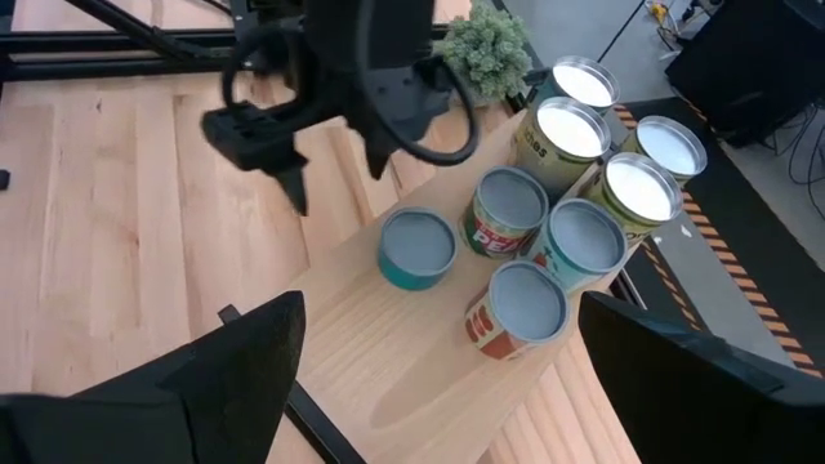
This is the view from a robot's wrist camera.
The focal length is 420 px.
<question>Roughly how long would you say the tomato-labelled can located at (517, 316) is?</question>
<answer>approximately 80 mm</answer>
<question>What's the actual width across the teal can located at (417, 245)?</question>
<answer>approximately 66 mm</answer>
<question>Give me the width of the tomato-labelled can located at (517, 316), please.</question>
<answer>approximately 56 mm</answer>
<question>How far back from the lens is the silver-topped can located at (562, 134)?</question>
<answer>approximately 350 mm</answer>
